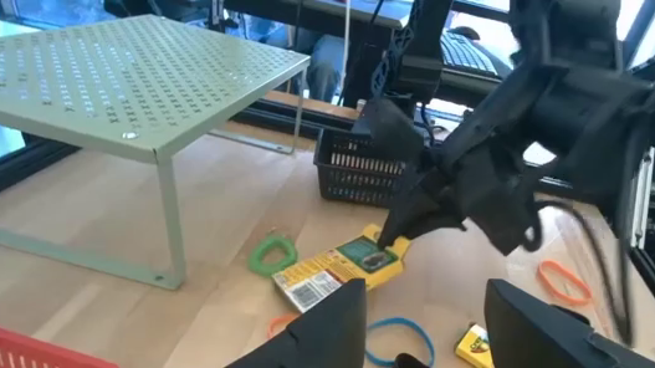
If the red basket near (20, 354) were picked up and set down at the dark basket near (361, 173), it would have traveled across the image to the right.
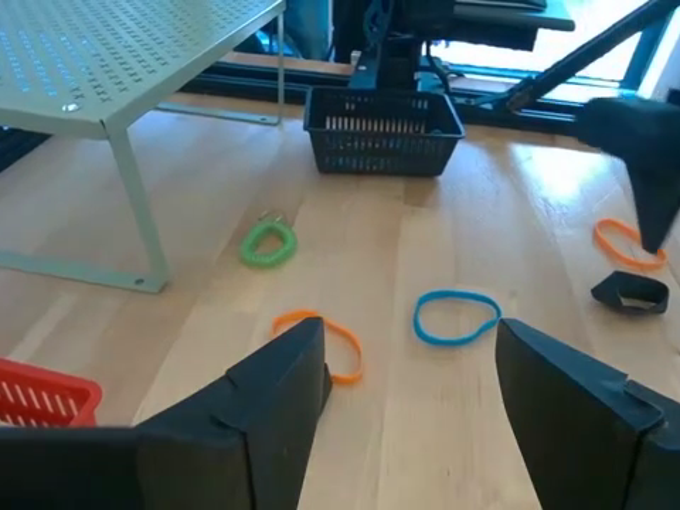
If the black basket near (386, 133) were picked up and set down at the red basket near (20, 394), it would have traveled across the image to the left.
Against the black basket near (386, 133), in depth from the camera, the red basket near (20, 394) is closer.
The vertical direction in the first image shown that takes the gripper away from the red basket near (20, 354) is up.
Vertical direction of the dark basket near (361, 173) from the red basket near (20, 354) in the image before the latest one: up
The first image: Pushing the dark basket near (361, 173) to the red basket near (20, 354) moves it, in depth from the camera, closer
